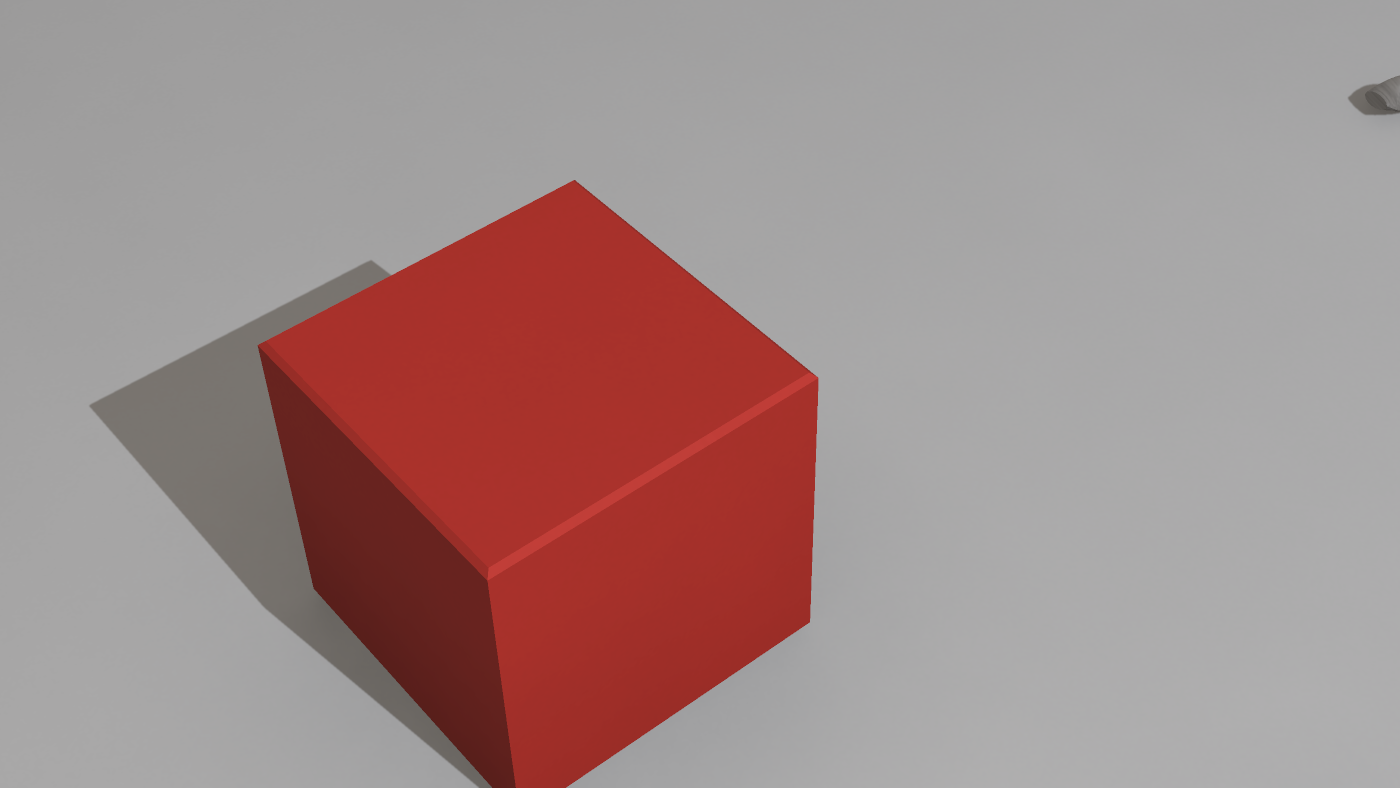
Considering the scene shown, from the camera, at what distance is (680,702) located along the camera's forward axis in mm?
292

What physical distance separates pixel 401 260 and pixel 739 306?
5.9 centimetres

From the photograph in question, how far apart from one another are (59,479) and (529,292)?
0.094 meters

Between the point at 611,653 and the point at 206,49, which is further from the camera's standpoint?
the point at 206,49

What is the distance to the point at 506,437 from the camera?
0.853ft

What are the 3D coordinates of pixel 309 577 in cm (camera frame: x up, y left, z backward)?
(-2.7, 5.8, -31.2)

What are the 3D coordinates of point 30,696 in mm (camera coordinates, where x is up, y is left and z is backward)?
(-43, 95, -297)

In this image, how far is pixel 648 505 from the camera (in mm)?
259

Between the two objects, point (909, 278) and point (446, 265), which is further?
point (909, 278)

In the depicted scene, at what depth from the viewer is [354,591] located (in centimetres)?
29.2

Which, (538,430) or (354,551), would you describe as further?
(354,551)

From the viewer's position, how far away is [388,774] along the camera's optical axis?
28.7 centimetres

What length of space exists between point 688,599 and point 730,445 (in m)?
0.026

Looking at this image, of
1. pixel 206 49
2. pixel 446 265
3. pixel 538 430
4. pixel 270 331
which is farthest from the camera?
pixel 206 49

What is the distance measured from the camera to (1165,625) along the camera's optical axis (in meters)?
0.303

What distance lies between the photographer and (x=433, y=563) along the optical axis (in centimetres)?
25.8

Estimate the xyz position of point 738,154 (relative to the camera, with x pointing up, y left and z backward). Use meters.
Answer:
(0.043, -0.007, -0.379)

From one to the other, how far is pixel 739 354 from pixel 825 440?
2.48 inches

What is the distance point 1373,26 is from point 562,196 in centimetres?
19.0

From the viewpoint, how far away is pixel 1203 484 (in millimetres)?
322

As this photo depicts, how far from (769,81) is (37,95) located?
0.137 m

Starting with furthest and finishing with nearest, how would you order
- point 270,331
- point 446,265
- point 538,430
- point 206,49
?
point 206,49 > point 270,331 > point 446,265 > point 538,430

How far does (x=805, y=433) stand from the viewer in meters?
0.273
